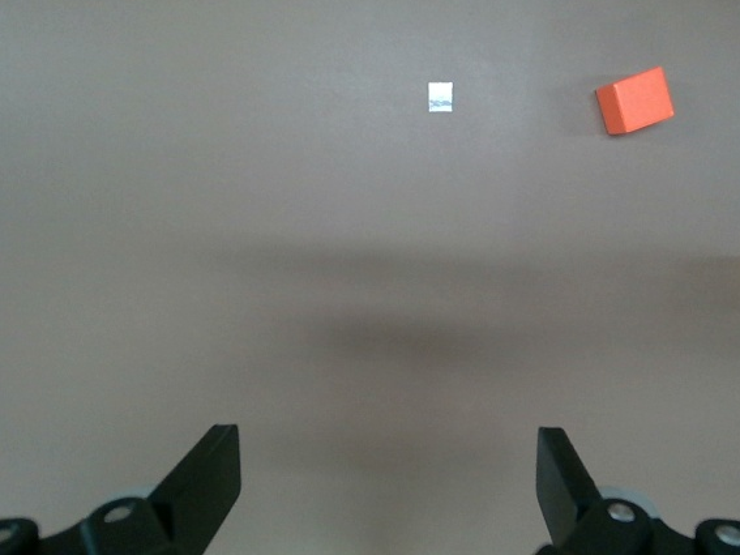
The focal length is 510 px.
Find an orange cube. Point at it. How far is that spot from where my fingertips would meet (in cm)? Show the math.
Where the fingertips would meet: pixel (389, 438), depth ≈ 16.4 cm
Orange cube: pixel (633, 103), depth ≈ 48.1 cm
Forward = object depth - fingertip depth = 48.1 - 16.4 = 31.7 cm
Right of the fingertips ≈ 21.3 cm
Down from the fingertips ≈ -19.9 cm
Distance = √(forward² + right² + down²) = √(31.7² + 21.3² + (-19.9)²) = 43.1 cm
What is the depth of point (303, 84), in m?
0.518
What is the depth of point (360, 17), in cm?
50.7
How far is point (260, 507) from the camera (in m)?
0.603
